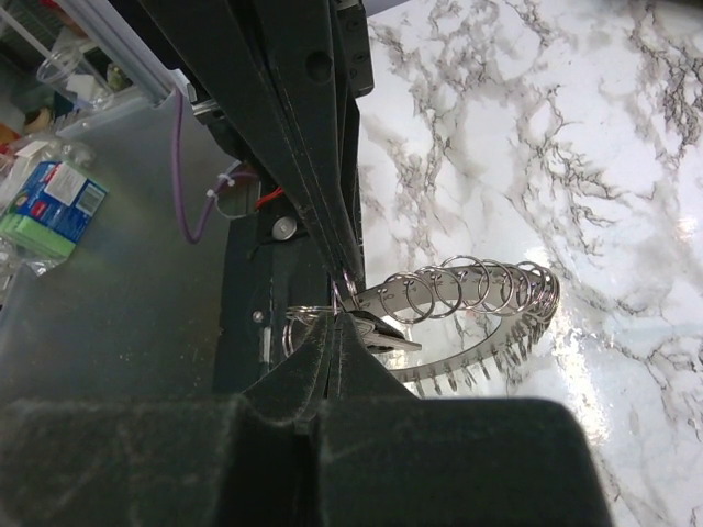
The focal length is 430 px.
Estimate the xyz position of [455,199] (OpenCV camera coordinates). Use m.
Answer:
(0.098, -0.065, 0.418)

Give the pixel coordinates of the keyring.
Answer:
[484, 275]

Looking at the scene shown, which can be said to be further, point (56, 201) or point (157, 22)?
point (56, 201)

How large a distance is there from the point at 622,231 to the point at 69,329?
0.61 metres

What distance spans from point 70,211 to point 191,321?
28.9 centimetres

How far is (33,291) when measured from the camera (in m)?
0.60

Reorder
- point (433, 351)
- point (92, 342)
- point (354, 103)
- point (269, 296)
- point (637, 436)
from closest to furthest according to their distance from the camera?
point (354, 103) < point (637, 436) < point (433, 351) < point (269, 296) < point (92, 342)

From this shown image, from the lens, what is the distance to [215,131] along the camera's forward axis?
16.37 inches

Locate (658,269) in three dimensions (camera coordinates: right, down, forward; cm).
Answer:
(23.0, 0.3, 32.2)

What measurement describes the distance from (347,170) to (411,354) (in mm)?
221

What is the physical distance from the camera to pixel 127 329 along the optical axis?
496 mm

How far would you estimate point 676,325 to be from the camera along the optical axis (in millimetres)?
301

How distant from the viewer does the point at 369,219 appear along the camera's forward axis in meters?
0.45

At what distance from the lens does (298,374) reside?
90 mm

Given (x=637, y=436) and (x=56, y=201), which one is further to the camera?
(x=56, y=201)

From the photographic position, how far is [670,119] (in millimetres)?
374

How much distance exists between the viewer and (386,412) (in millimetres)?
33

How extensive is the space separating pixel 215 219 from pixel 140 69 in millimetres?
335
